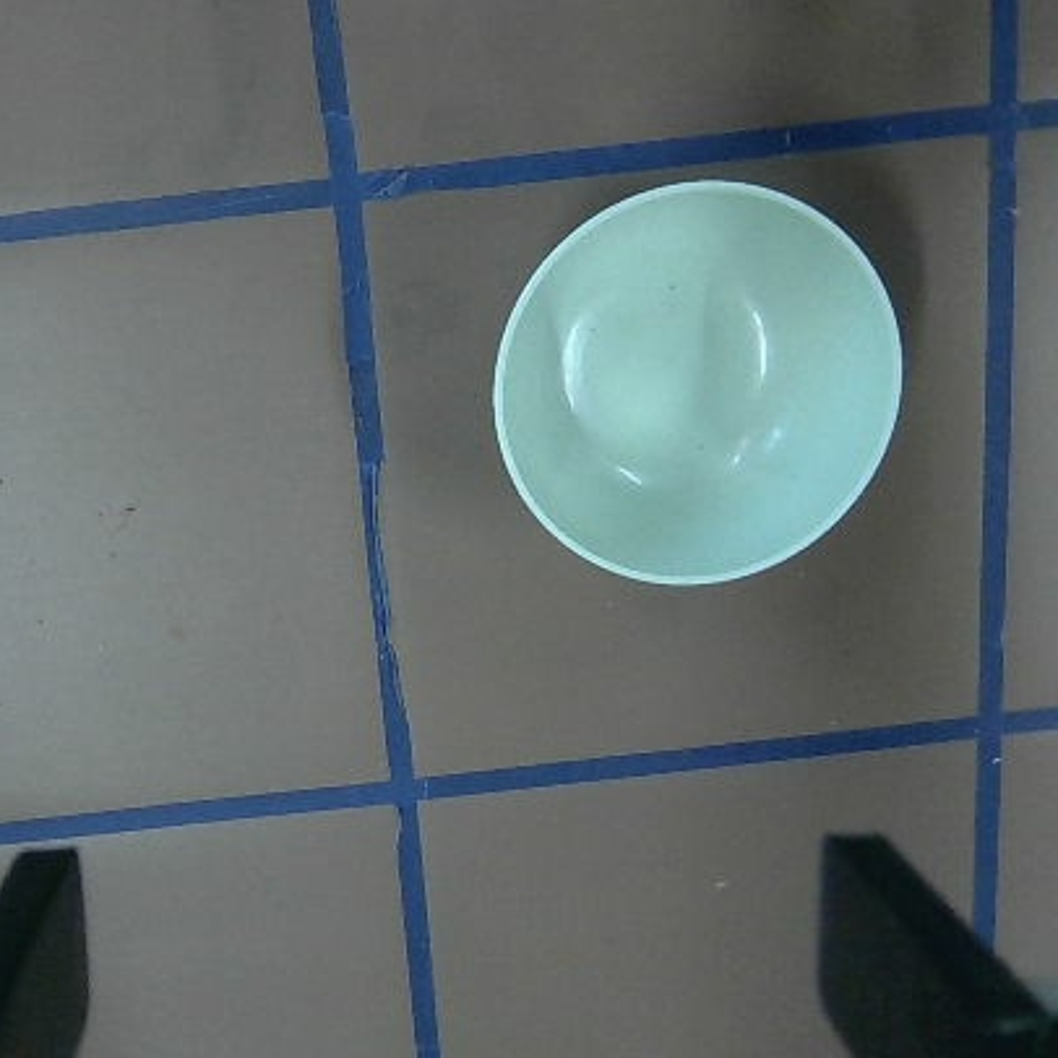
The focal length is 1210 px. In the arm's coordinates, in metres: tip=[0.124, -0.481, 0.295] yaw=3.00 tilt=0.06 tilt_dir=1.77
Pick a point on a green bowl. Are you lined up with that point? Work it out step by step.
Green bowl: at (699, 366)
Where the gripper would land: (372, 454)
Gap right in the image ≈ 0.121 m
Gap up in the image ≈ 0.031 m
Image right, in the arm's axes = (cos(yaw), sin(yaw)) = (cos(3.00), sin(3.00)) = (-0.990, 0.141)
Image up, in the arm's axes = (-sin(yaw), cos(yaw)) = (-0.141, -0.990)
Move = gap right × image right + gap up × image up = 0.121 × (-0.990, 0.141) + 0.031 × (-0.141, -0.990) = (-0.124, -0.014) m
Target = tip + move = (0.124, -0.481) + (-0.124, -0.014) = (0.000, -0.495) m
Distance to move = √((-0.124)² + (-0.014)²) = 0.125 m
Lined up (within 0.02 m)? 0.125 ≥ 0.02, so no
